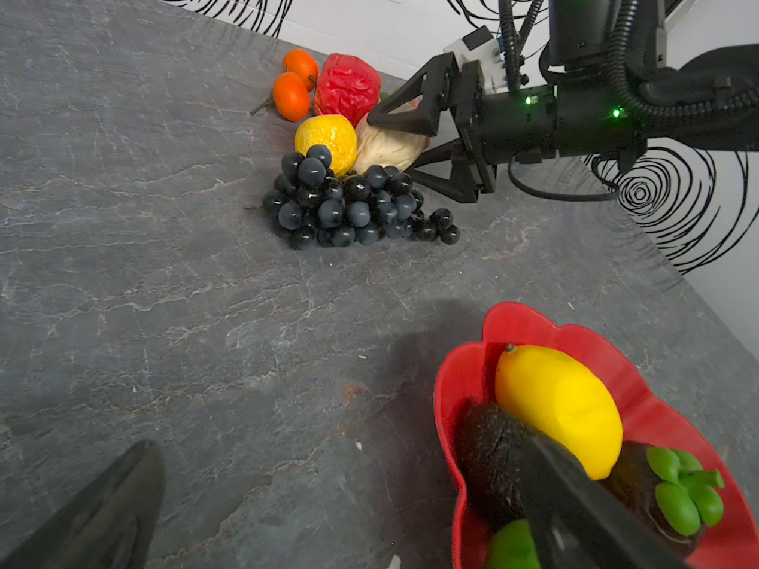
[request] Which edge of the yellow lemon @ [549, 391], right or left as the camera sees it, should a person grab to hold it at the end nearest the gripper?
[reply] Left.
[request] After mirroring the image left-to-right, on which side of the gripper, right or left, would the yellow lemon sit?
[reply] Left.
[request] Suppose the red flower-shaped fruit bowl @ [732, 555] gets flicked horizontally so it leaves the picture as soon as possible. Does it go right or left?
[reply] Right.
